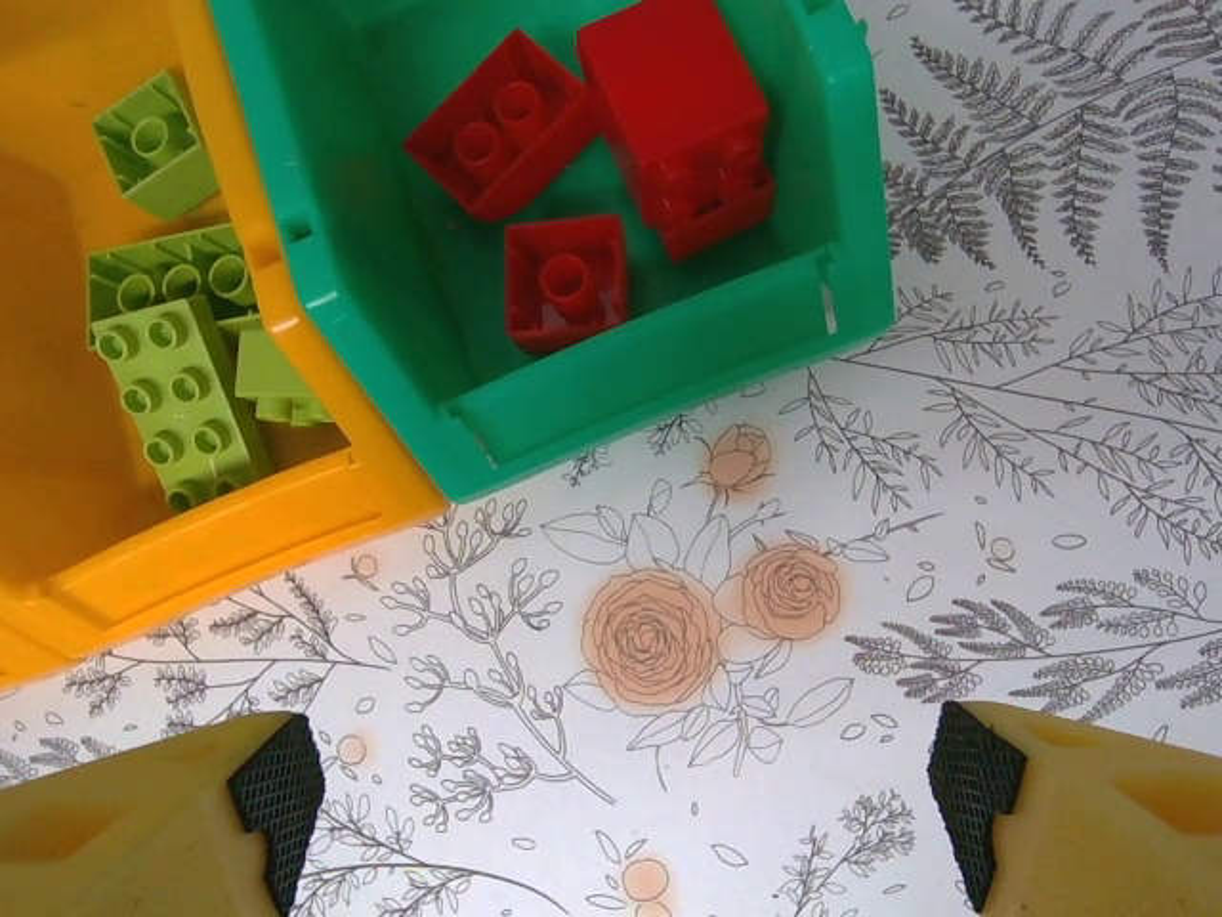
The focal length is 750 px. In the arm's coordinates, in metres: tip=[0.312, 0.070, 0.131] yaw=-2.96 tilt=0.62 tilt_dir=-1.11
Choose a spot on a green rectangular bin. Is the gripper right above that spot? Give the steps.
Green rectangular bin: at (396, 272)
Spot straight below the gripper: (705, 648)
Error right in the picture ≈ -0.070 m
Error up in the picture ≈ 0.097 m
Picture right, in the arm's axes = (cos(yaw), sin(yaw)) = (cos(-2.96), sin(-2.96)) = (-0.984, -0.181)
Picture up, in the arm's axes = (-sin(yaw), cos(yaw)) = (0.181, -0.984)
Move = error right × picture right + error up × picture up = -0.070 × (-0.984, -0.181) + 0.097 × (0.181, -0.984) = (0.086, -0.083) m
New position = tip + move = (0.312, 0.070) + (0.086, -0.083) = (0.398, -0.013) m
Distance to move = √(0.086² + (-0.083)²) = 0.120 m
Lined up (within 0.02 m)? 0.120 ≥ 0.02, so no
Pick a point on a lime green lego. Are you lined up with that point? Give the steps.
Lime green lego: at (149, 138)
Spot straight below the gripper: (705, 648)
Error right in the picture ≈ -0.169 m
Error up in the picture ≈ 0.161 m
Picture right, in the arm's axes = (cos(yaw), sin(yaw)) = (cos(-2.96), sin(-2.96)) = (-0.984, -0.181)
Picture up, in the arm's axes = (-sin(yaw), cos(yaw)) = (0.181, -0.984)
Move = error right × picture right + error up × picture up = -0.169 × (-0.984, -0.181) + 0.161 × (0.181, -0.984) = (0.195, -0.128) m
New position = tip + move = (0.312, 0.070) + (0.195, -0.128) = (0.507, -0.058) m
Distance to move = √(0.195² + (-0.128)²) = 0.233 m
Lined up (within 0.02 m)? 0.233 ≥ 0.02, so no
